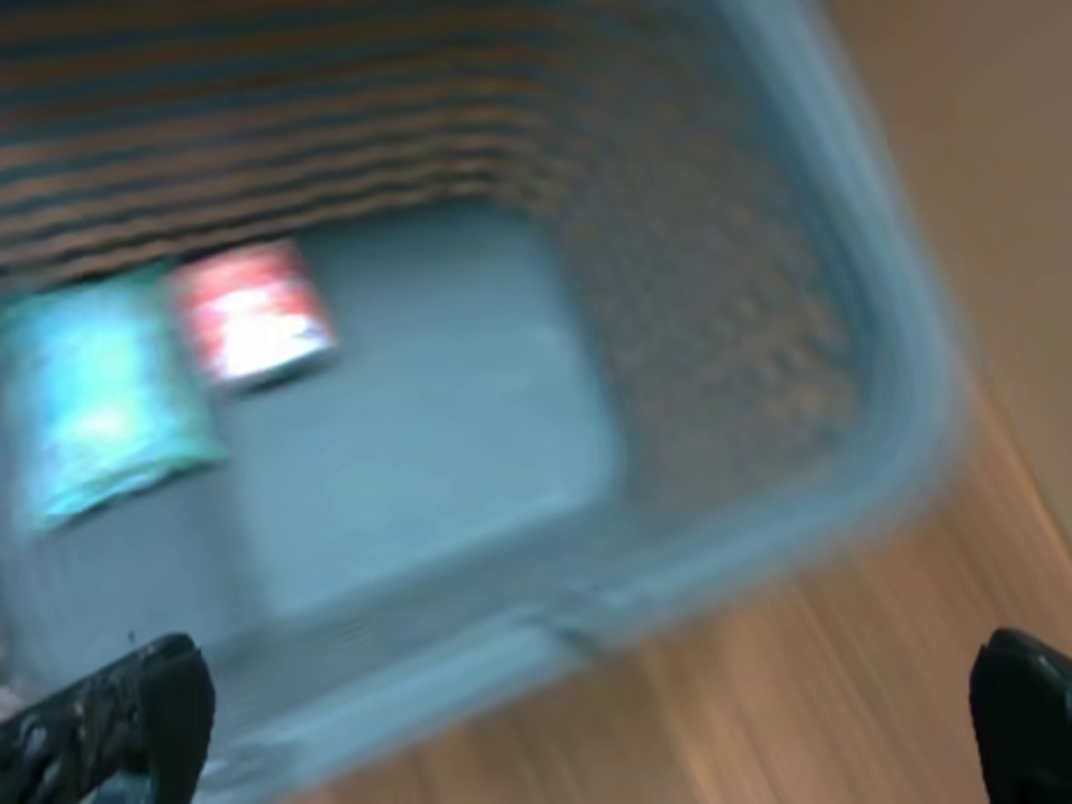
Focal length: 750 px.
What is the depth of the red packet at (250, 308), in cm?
43.3
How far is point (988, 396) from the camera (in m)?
0.648
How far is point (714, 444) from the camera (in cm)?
38.6
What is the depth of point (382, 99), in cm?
37.1
